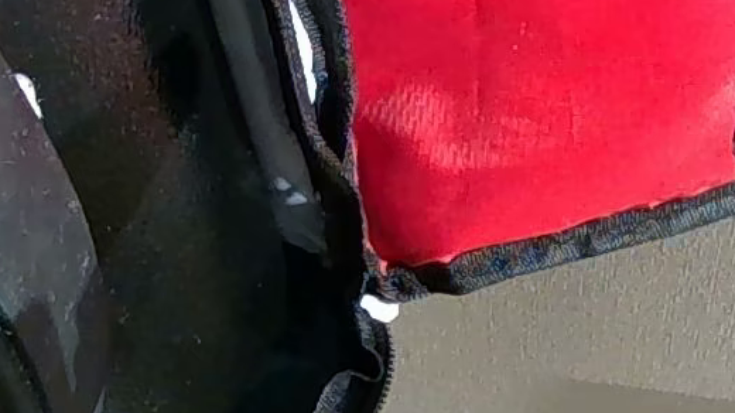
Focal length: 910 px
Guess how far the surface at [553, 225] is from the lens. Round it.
25 centimetres

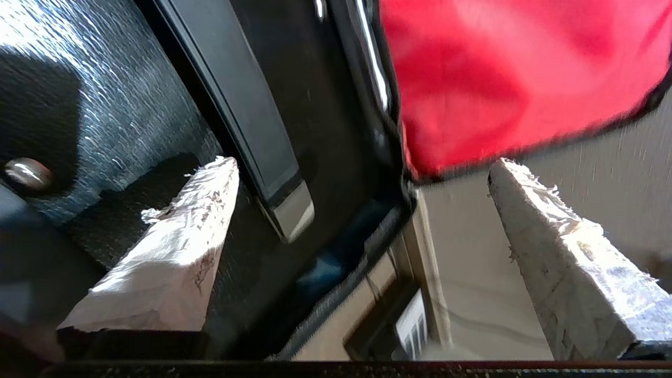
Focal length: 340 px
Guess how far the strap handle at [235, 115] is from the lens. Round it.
17 centimetres

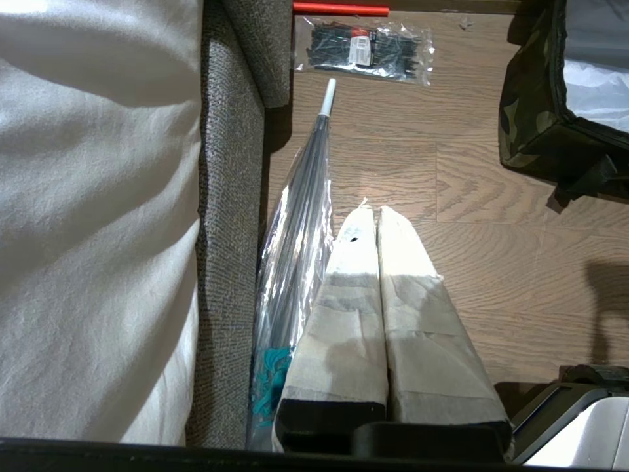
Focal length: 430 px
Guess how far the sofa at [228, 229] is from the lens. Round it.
42 centimetres

